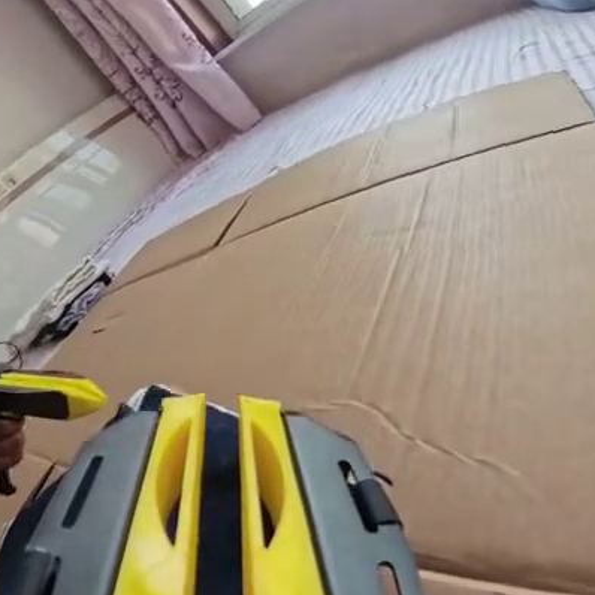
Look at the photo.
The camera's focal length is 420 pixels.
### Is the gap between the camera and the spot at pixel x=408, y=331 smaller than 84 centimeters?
yes

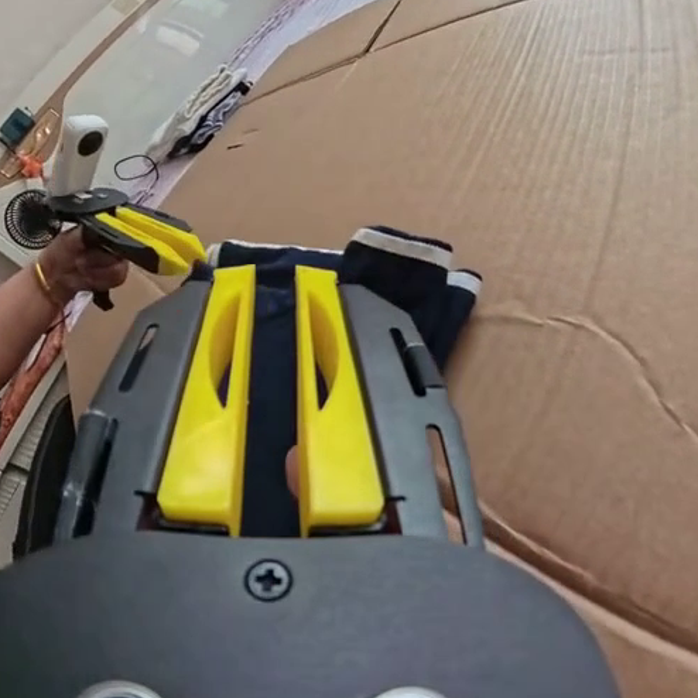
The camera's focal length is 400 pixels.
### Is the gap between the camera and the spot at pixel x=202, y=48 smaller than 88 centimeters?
no

